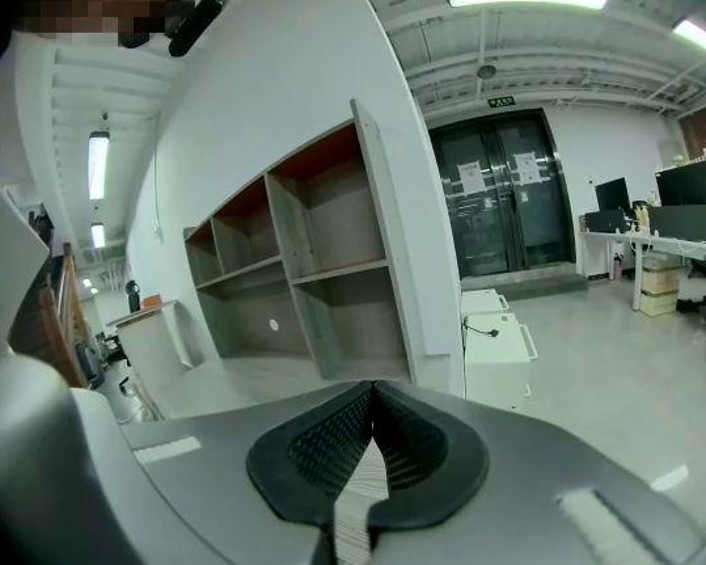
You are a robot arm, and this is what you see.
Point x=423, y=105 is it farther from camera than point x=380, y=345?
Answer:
yes
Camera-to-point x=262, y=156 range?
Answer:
589 millimetres
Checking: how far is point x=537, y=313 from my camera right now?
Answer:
1594 millimetres
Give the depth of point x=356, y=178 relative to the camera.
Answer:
460 millimetres
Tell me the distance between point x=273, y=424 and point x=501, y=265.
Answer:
3263 millimetres
